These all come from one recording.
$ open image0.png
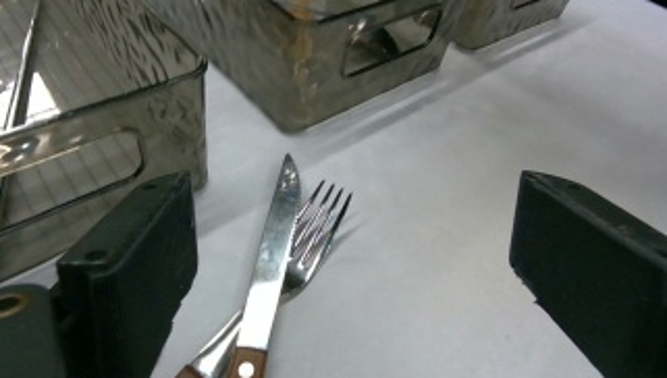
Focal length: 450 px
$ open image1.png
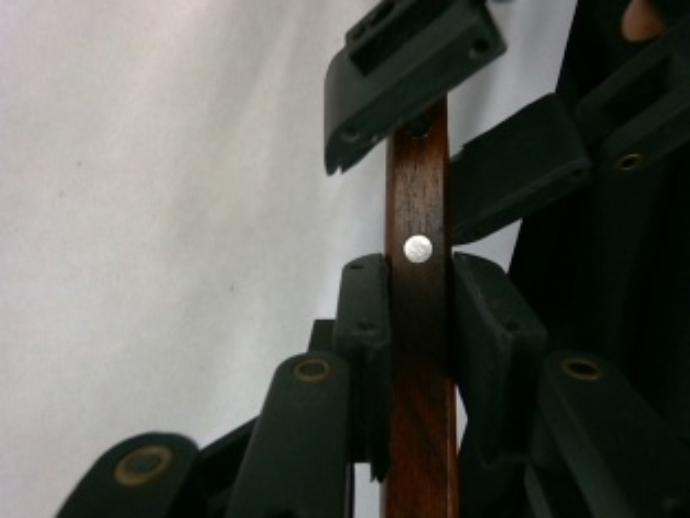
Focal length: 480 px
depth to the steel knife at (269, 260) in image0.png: 20.9 cm
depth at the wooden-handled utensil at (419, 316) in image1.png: 8.5 cm
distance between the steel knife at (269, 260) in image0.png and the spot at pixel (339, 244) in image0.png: 3.8 cm
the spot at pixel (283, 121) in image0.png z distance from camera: 26.6 cm
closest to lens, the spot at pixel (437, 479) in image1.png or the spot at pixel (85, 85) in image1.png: the spot at pixel (437, 479) in image1.png
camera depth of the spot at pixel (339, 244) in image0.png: 22.8 cm
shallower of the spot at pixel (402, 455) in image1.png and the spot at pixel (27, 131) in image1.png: the spot at pixel (402, 455) in image1.png
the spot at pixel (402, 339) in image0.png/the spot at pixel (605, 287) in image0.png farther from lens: the spot at pixel (402, 339) in image0.png
